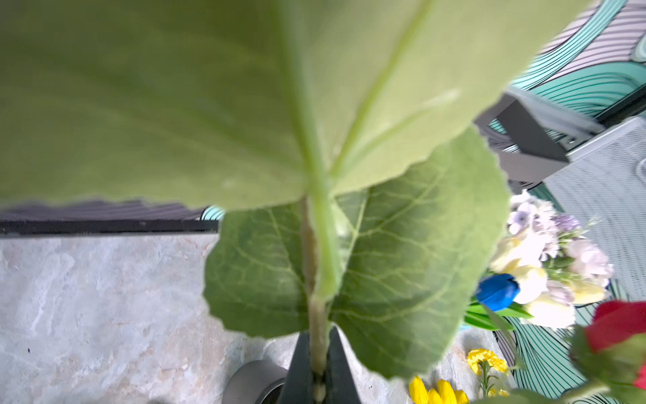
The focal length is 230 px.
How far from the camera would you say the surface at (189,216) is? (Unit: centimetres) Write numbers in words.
forty-seven centimetres

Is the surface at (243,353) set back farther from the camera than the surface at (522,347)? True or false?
false

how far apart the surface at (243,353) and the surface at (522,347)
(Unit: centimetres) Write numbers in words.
seventy-one centimetres

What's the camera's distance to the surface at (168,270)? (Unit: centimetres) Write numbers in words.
forty-one centimetres

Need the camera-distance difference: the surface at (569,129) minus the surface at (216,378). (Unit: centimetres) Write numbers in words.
seven centimetres

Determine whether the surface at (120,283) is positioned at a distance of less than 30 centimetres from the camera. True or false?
false

